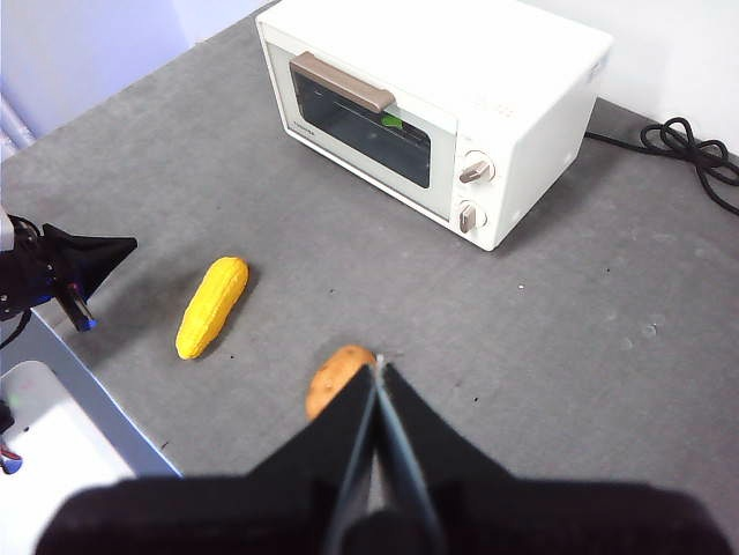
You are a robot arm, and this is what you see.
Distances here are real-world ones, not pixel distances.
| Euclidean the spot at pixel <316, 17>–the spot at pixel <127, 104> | 0.418 m |
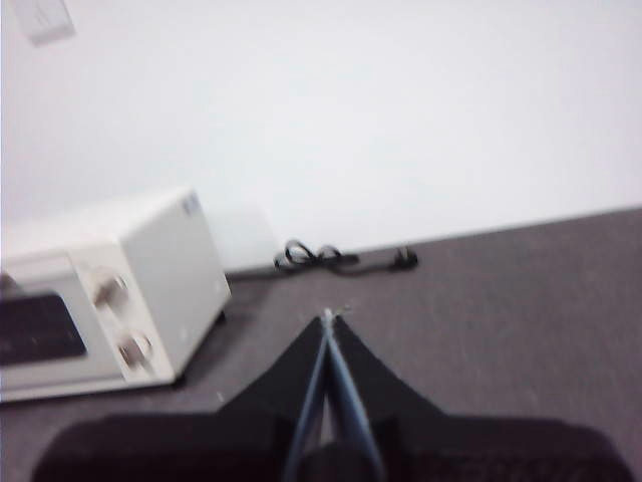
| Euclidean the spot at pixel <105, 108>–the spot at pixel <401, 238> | 0.566 m |
